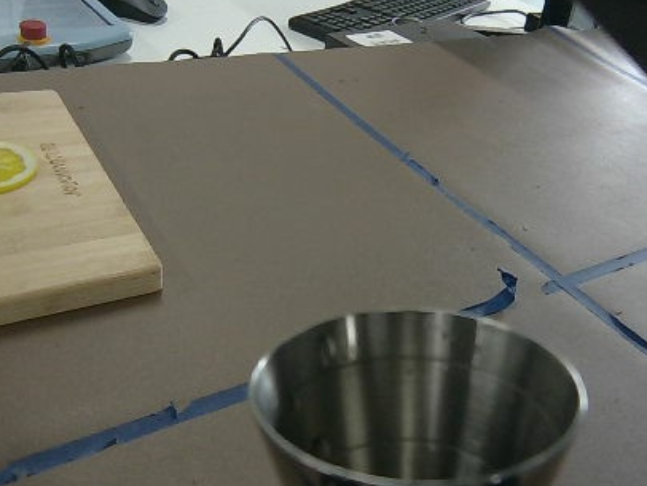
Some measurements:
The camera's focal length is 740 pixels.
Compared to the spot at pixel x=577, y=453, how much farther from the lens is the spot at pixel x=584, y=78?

Approximately 46.5 cm.

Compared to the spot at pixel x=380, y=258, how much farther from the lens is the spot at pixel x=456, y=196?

Approximately 8.2 cm.

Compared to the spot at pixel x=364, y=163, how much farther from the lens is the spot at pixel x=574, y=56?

Approximately 30.6 cm.

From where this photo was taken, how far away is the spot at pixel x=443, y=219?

Estimated at 52.6 cm.

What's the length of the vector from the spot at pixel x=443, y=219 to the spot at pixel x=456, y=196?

Looks like 3.7 cm.

